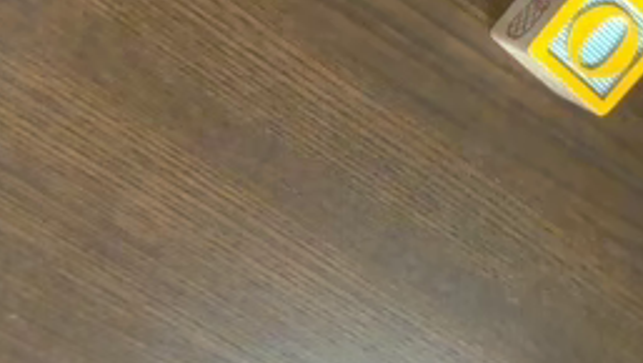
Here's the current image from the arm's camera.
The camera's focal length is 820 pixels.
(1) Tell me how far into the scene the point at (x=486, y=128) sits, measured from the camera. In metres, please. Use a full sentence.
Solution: Looking through the camera, the point at (x=486, y=128) is about 0.254 metres away.
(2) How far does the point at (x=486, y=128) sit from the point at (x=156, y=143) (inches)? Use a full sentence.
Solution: The point at (x=156, y=143) and the point at (x=486, y=128) sit about 4.0 inches from each other.
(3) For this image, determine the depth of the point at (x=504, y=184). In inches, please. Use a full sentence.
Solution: The distance from the camera to the point at (x=504, y=184) is 10.2 inches.
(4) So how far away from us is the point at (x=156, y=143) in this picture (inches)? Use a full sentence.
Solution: In this image, the depth of the point at (x=156, y=143) is roughly 9.5 inches.
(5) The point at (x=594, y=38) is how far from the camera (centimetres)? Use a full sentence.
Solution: The camera sees the point at (x=594, y=38) at a depth of 21.8 centimetres.
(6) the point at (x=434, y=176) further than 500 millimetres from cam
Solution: Nope
